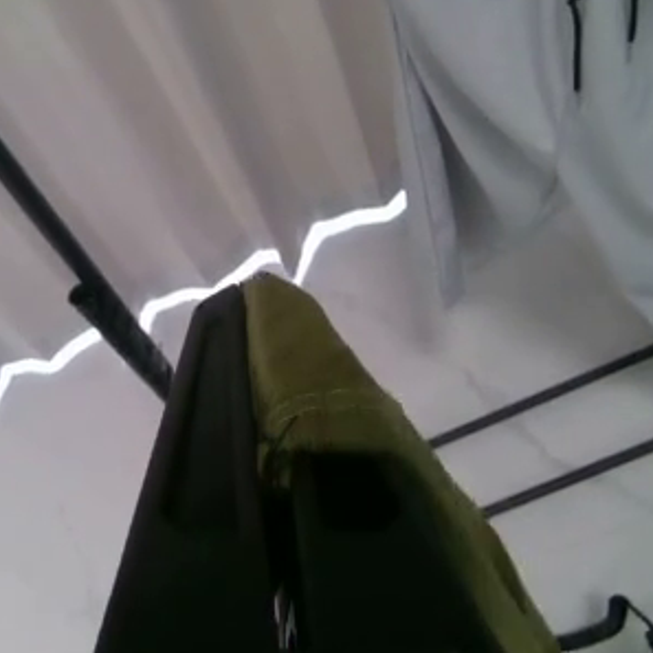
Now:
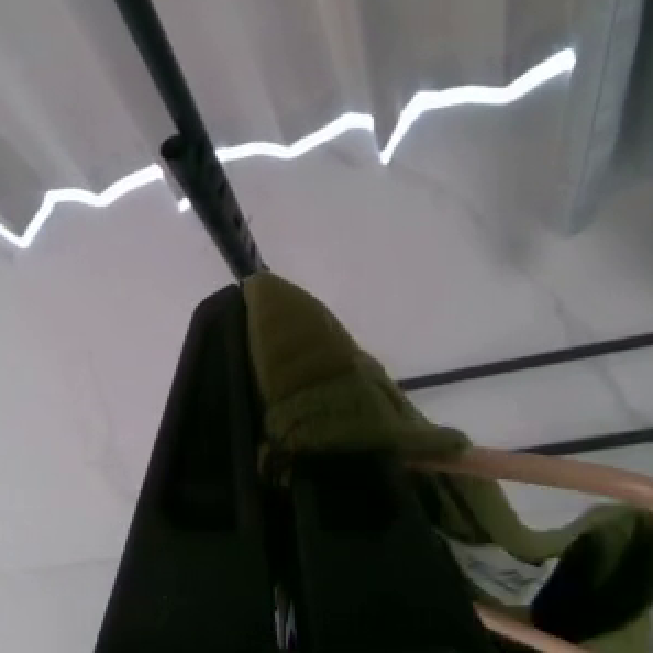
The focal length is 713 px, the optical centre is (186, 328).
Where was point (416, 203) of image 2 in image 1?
[331, 315]
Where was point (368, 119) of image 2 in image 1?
[274, 254]
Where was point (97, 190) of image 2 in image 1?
[47, 357]
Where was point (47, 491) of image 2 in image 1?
[37, 651]
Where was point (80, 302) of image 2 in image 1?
[46, 461]
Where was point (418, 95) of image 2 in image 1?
[315, 226]
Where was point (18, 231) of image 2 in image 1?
out of view
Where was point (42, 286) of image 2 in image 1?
[9, 454]
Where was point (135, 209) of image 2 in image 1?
[85, 370]
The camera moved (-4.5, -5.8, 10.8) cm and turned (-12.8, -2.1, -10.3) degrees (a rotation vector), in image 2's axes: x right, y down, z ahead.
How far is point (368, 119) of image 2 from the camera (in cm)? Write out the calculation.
Match in image 1: (274, 254)
Lens distortion: small
Without the rotation = (274, 254) rotated by (12.8, 2.1, 10.3) degrees = (333, 107)
Disparity in x = 333 - 368 = -35 px
Pixels from centre = 333 - 186 = 147 px
Depth = (focal length · move right - pixels from centre · move ahead) / disparity = (713 · (-4.5) - 147 · 10.8) / (-35) = (-3208.5 - 1587.6) / (-35) = -4796.1 / (-35) = 137.0 cm
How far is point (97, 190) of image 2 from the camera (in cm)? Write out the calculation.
Match in image 1: (47, 357)
Lens distortion: small
Without the rotation = (47, 357) rotated by (12.8, 2.1, 10.3) degrees = (83, 174)
Disparity in y = 174 - 190 = -16 px
Pixels from centre = 174 - 328 = -154 px
Depth = (focal length · move down - pixels from centre · move ahead) / disparity = (713 · (-5.8) - (-154) · 10.8) / (-16) = (-4135.4 - (-1663.2)) / (-16) = -2472.2 / (-16) = 154.5 cm
